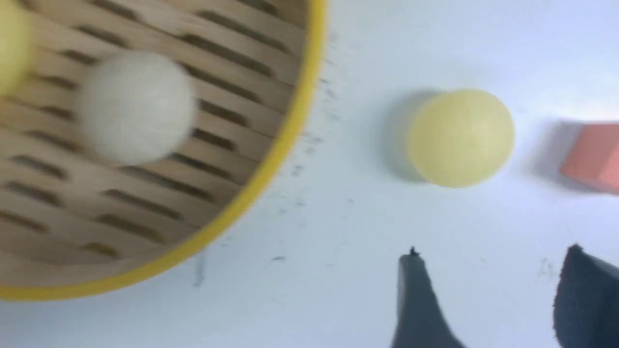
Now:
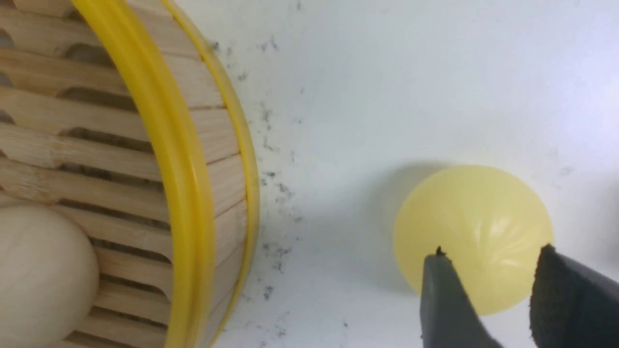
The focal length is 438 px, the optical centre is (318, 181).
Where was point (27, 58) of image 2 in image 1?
out of view
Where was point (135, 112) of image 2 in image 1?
[255, 8]
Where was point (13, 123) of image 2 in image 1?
out of view
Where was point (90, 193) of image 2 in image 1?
[204, 60]
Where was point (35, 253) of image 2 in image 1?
[180, 83]
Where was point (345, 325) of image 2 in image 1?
[354, 200]
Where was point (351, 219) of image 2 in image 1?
[375, 123]
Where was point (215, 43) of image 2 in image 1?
out of view
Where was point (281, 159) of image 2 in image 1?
[334, 72]
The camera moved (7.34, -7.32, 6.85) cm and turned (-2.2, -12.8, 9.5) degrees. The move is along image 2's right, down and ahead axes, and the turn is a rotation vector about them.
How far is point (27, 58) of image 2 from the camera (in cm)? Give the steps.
Same point in image 1: out of view, so can't triangulate
Depth by eye ≈ 17.1 cm
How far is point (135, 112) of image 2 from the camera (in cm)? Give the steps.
Same point in image 1: (255, 8)
Lens distortion: small
With the camera's turn undone = (255, 8) rotated by (2.2, 12.8, -9.5) degrees = (324, -4)
Parallax in x = 324 - 135 = 189 px
Pixels from centre = 324 - 318 = 6 px
Depth = (focal length · move right - pixels from centre · move ahead) / parallax = (438 · 7.34 - 6 · 6.85) / 189 = (3214.92 - 41.1) / 189 = 3173.82 / 189 = 16.8 cm
